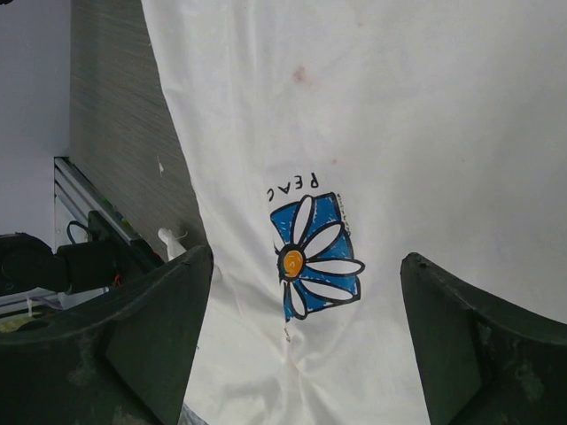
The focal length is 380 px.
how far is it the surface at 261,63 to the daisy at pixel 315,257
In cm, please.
14.0 cm
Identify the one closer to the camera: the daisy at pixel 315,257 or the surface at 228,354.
The daisy at pixel 315,257
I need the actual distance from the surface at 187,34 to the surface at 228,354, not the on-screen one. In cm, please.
28.6 cm
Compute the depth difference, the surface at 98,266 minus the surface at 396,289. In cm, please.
27.9 cm
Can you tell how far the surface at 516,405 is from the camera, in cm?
6.4 cm
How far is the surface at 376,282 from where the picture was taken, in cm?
21.6 cm
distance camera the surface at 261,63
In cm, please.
26.9 cm
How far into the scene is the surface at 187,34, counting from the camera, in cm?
33.9 cm
